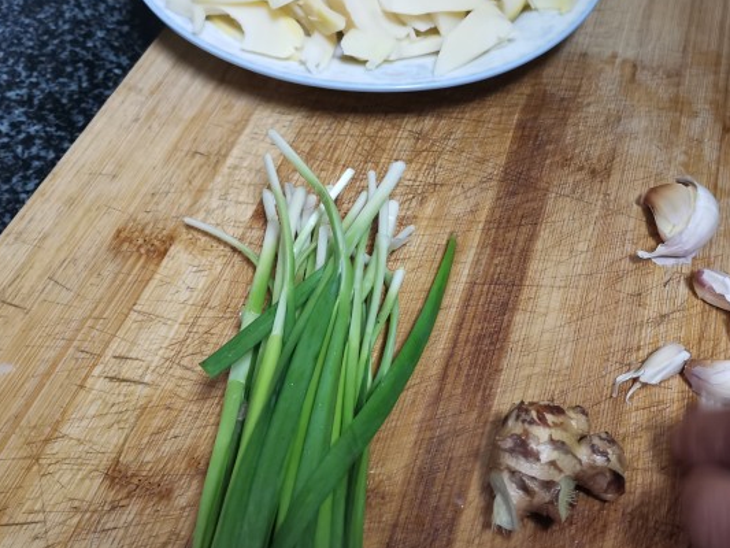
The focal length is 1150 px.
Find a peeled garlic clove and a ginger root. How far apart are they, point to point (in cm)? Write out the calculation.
Peeled garlic clove: pixel (727, 381), depth ≈ 42.6 cm
Ginger root: pixel (551, 463), depth ≈ 38.5 cm
Offset in the image plane ≈ 7.3 cm
Depth offset = 42.6 - 38.5 = 4.1 cm
Distance = sqrt(offset in the image plane^2 + depth offset^2) = sqrt(7.3^2 + 4.1^2) = 8.4 cm
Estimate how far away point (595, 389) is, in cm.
43.2
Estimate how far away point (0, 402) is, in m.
0.403
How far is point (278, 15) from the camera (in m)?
0.504
